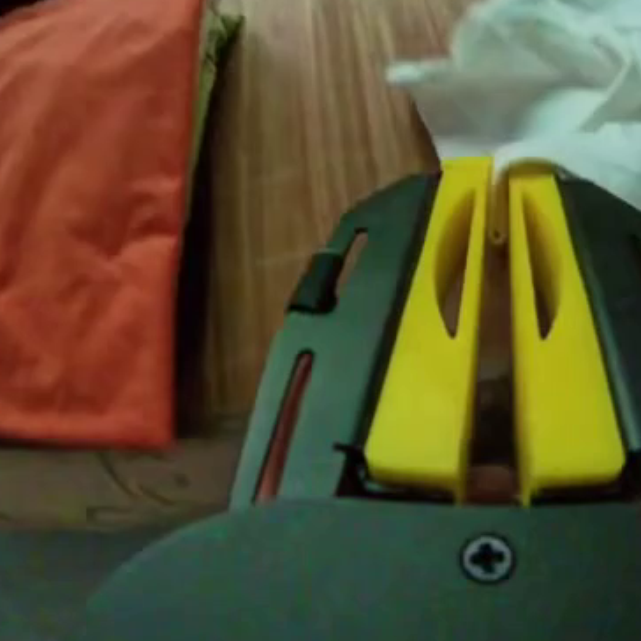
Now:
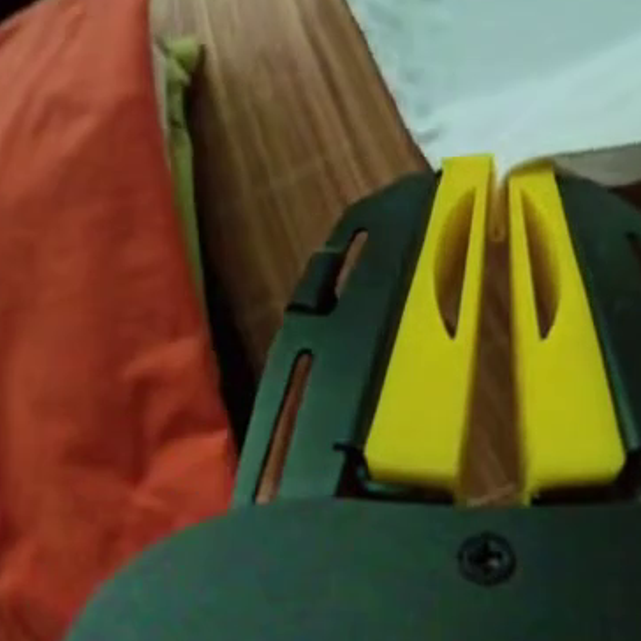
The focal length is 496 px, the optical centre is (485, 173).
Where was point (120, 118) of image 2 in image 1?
[173, 41]
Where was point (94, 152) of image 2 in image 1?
[152, 58]
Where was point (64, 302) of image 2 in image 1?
[106, 139]
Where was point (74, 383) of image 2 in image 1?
[95, 186]
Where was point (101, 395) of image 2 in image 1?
[109, 196]
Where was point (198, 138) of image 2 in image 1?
[223, 74]
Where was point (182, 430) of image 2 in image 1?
[151, 229]
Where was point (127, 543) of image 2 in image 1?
[87, 289]
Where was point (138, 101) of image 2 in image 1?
[187, 34]
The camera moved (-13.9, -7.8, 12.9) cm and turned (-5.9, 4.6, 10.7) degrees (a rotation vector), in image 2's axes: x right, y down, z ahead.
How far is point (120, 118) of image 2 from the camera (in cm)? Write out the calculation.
Match in image 1: (173, 41)
Lens distortion: too large to triangulate
Depth ≈ 27.9 cm
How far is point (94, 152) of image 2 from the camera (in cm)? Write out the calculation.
Match in image 1: (152, 58)
Lens distortion: too large to triangulate
Depth ≈ 26.7 cm
